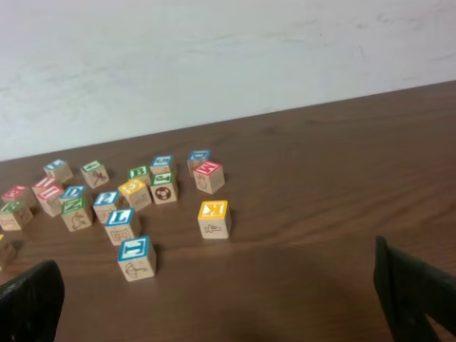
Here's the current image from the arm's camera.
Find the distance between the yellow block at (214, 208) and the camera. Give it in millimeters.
The yellow block at (214, 208) appears at a camera distance of 341 millimeters.
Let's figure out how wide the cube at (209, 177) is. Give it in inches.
The estimated width of the cube at (209, 177) is 1.6 inches.
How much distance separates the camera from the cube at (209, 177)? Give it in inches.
Measured from the camera, the cube at (209, 177) is 15.9 inches away.
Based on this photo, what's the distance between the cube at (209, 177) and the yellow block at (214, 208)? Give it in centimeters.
From the cube at (209, 177) to the yellow block at (214, 208) it is 7.2 centimeters.
